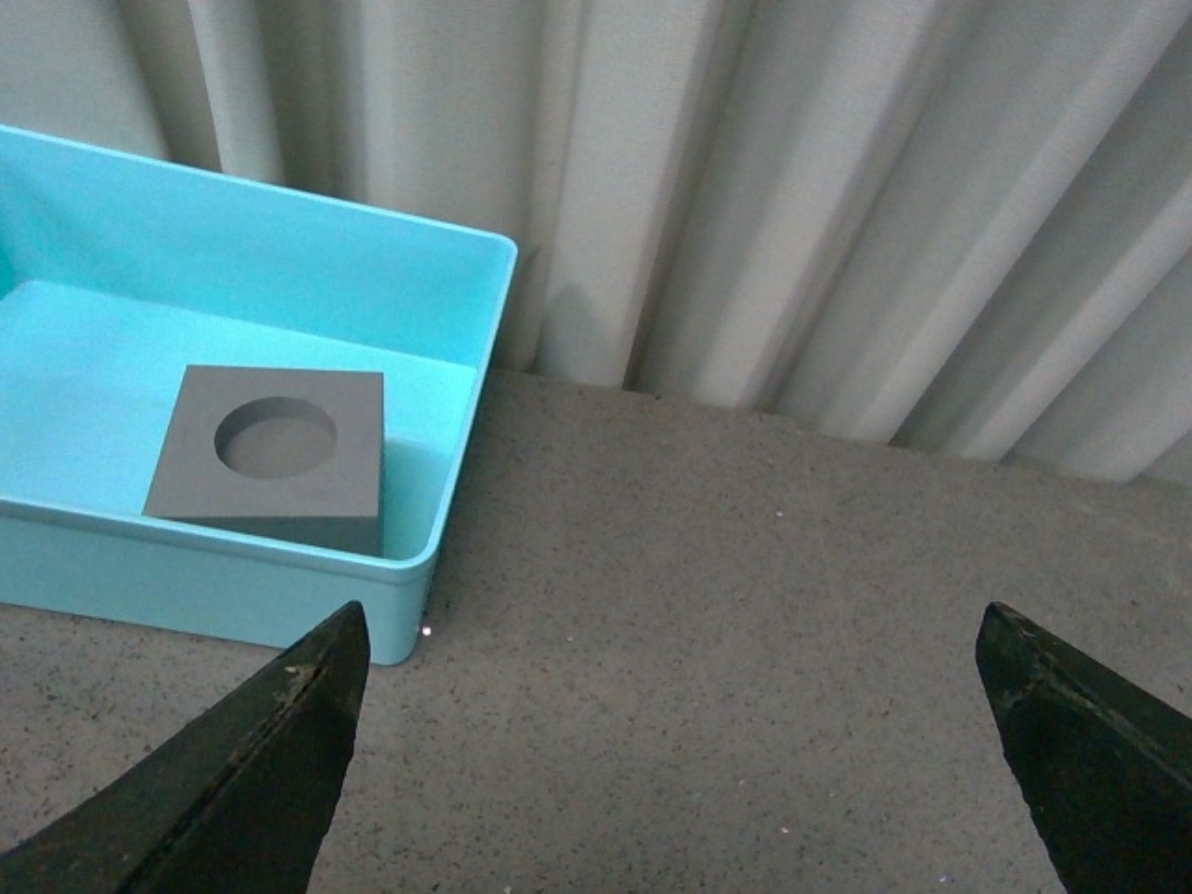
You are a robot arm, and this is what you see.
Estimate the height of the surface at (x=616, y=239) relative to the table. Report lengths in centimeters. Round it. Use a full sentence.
Relative to the table, the height of the surface at (x=616, y=239) is 11 cm.
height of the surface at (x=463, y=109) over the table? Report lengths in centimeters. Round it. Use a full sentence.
The surface at (x=463, y=109) is 16 cm above the table.
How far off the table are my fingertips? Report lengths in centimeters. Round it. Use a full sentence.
To bring its tips level with the table, the hand must descend 25 cm.
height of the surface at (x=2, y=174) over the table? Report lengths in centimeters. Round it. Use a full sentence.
Relative to the table, the height of the surface at (x=2, y=174) is 7 cm.
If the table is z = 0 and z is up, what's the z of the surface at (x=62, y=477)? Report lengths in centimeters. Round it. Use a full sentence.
The surface at (x=62, y=477) is 0 cm above the table.
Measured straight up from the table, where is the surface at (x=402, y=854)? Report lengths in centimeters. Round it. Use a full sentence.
Relative to the table, the height of the surface at (x=402, y=854) is 0 cm.
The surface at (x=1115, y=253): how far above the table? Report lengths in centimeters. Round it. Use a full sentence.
Measured up from the table, the surface at (x=1115, y=253) is at 16 cm.
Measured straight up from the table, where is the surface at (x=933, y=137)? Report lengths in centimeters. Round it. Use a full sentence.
Relative to the table, the height of the surface at (x=933, y=137) is 20 cm.
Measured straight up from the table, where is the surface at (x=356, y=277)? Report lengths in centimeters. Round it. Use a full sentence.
Measured up from the table, the surface at (x=356, y=277) is at 6 cm.
